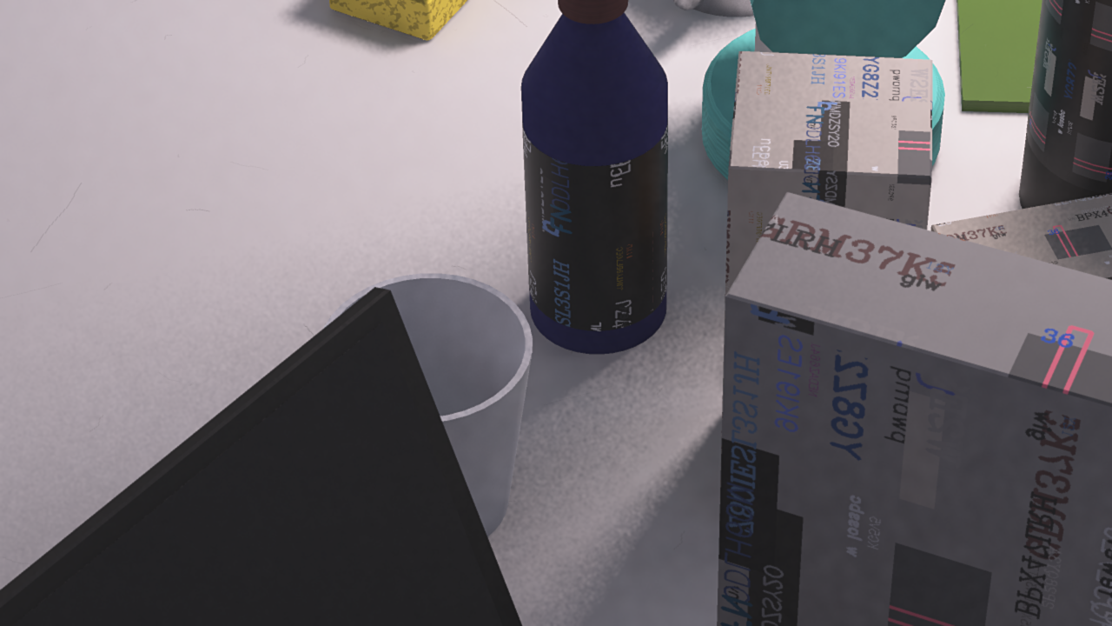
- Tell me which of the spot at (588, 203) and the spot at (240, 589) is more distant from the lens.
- The spot at (588, 203)
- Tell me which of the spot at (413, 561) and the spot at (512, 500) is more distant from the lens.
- The spot at (512, 500)
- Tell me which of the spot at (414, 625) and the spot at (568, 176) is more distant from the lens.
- The spot at (568, 176)
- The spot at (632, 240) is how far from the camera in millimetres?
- 1223 millimeters
